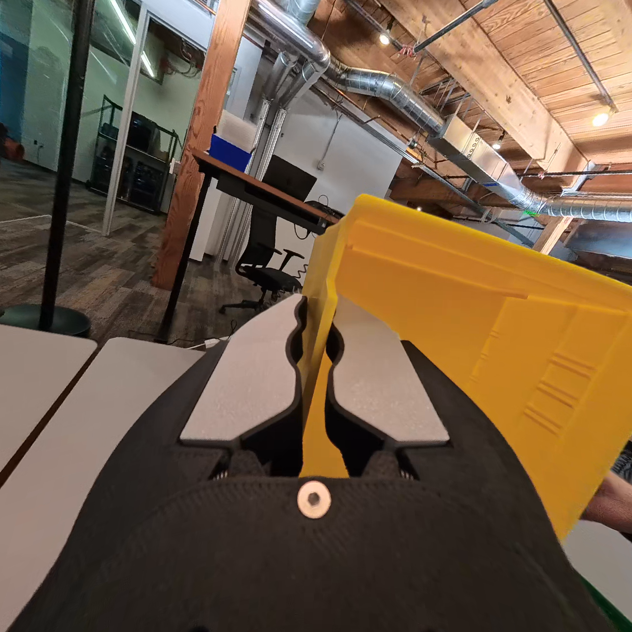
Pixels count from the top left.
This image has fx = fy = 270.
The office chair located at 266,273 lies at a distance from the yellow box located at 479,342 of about 2.308 m.
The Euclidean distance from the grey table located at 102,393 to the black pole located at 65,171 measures 1.352 m.
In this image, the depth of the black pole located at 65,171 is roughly 1.199 m.
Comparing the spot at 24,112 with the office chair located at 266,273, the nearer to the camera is the office chair located at 266,273.
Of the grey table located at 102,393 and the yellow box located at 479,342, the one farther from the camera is the grey table.
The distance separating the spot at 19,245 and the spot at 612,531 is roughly 3.718 m.
